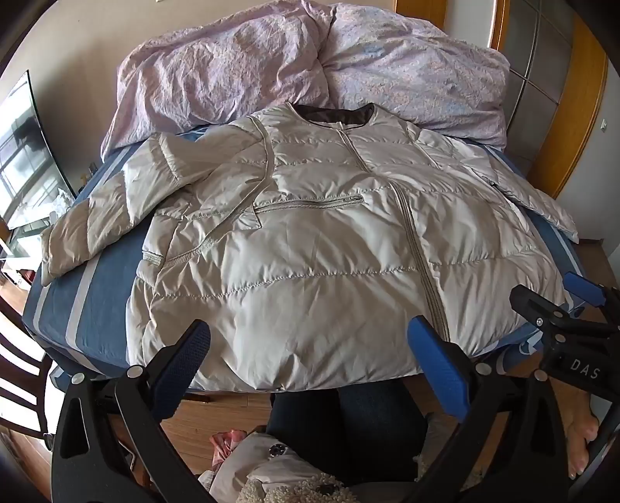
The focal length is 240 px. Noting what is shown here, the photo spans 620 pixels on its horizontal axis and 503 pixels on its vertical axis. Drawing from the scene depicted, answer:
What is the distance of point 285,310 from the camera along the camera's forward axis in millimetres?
189

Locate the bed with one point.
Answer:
(100,286)

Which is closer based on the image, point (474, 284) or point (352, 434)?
point (474, 284)

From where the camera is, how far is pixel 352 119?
0.47 metres

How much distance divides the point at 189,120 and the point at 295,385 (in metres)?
0.59

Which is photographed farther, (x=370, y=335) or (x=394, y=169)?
(x=394, y=169)

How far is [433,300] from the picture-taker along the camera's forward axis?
20.7 cm

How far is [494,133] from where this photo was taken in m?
0.50

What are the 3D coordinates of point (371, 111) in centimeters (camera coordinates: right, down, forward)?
(14.7, -32.9, 47.8)

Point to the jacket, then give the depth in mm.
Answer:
(310,247), 229 mm

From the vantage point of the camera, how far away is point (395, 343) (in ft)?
0.58

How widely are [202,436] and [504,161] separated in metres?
1.38

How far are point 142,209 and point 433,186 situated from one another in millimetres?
427

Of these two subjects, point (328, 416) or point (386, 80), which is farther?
point (386, 80)

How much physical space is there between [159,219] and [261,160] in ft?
0.60

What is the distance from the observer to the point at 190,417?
656 millimetres

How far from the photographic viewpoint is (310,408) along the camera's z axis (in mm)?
378

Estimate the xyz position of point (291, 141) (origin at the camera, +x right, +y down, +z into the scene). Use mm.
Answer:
(-32, -205, 411)

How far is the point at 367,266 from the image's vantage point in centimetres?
22.2
